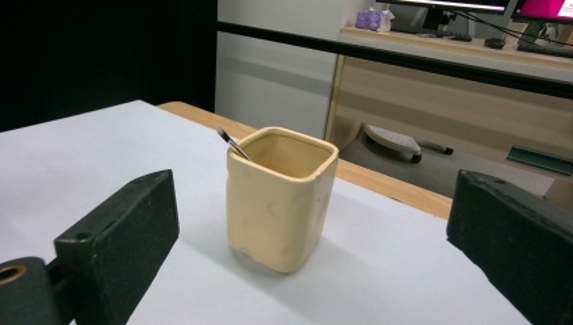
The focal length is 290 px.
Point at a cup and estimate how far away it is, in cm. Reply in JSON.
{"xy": [279, 184], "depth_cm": 22.2}
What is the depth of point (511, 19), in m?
1.34
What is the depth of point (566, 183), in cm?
118.5
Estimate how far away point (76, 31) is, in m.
1.18
